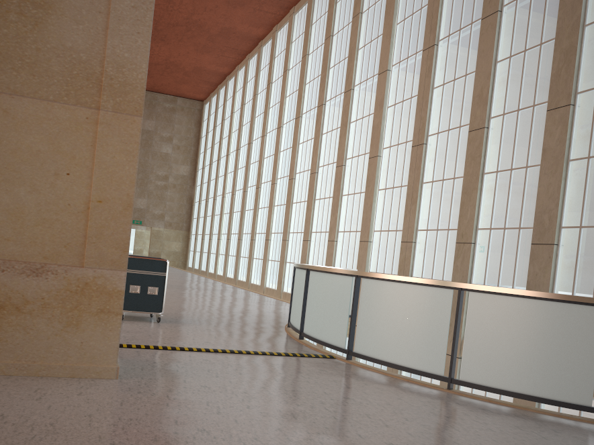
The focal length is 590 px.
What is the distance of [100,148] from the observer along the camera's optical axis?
7797 millimetres

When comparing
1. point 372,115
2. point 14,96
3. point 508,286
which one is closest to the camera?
point 14,96

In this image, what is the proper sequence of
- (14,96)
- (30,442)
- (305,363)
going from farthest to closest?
(305,363), (14,96), (30,442)

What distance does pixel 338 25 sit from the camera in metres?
30.6

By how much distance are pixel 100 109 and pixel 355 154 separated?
782 inches

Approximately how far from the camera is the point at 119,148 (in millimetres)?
7874

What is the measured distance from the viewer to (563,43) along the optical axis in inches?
624

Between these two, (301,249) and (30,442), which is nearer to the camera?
(30,442)

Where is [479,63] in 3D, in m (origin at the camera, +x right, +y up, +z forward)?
(5.64, 4.91, 19.07)

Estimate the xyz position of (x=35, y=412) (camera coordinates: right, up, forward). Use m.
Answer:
(-2.68, -1.94, 5.89)

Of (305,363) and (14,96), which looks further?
(305,363)

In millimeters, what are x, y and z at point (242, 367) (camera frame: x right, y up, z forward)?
(-887, -2379, 9583)

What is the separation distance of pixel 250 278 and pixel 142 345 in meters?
29.3

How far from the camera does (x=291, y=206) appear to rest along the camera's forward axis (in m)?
33.8

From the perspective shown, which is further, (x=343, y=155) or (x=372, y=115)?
(x=343, y=155)

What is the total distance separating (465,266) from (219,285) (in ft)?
58.3

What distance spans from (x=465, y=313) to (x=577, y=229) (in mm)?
4554

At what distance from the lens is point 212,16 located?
40410 mm

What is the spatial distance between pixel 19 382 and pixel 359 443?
416 centimetres

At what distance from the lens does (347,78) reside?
28555 millimetres

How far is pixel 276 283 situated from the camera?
34.8 metres

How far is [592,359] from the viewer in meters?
8.53

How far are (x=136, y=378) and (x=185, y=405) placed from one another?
1414 mm
